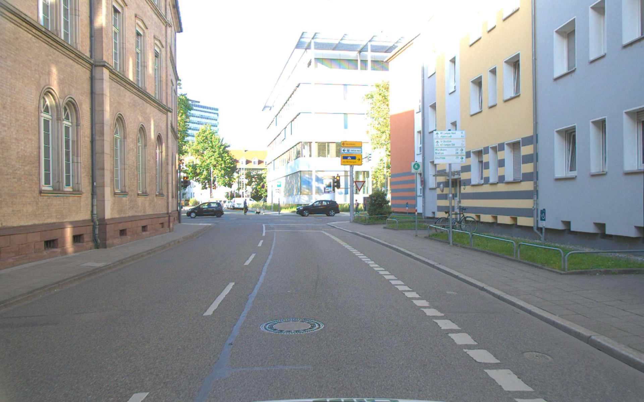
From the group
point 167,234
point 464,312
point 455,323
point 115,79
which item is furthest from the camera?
point 167,234

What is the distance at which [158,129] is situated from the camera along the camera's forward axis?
25462mm

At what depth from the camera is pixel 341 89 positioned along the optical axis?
7415 cm

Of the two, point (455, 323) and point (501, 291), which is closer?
point (455, 323)

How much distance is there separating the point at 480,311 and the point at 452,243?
10035 millimetres

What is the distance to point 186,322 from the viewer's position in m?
7.03

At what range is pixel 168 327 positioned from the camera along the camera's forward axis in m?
6.69

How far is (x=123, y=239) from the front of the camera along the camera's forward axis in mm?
19736

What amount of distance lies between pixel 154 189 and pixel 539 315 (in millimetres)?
20509

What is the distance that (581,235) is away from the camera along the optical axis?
14842 mm

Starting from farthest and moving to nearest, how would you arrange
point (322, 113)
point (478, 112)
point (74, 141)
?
point (322, 113)
point (478, 112)
point (74, 141)

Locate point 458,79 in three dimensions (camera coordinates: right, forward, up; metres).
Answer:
(5.83, 24.09, 5.01)

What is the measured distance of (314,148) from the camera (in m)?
69.2

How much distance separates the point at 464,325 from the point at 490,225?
1526 centimetres

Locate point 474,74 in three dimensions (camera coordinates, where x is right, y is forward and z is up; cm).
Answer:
(603, 2212, 480)

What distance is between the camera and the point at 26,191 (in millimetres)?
13675

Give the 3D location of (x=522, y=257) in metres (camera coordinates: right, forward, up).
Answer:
(4.65, 12.88, -1.35)

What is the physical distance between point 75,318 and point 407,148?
34.2 m

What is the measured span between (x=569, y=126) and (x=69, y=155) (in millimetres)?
14997

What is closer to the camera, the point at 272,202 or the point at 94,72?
the point at 94,72

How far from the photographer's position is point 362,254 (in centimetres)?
1554

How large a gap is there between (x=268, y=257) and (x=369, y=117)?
52115mm

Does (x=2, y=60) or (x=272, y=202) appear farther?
(x=272, y=202)
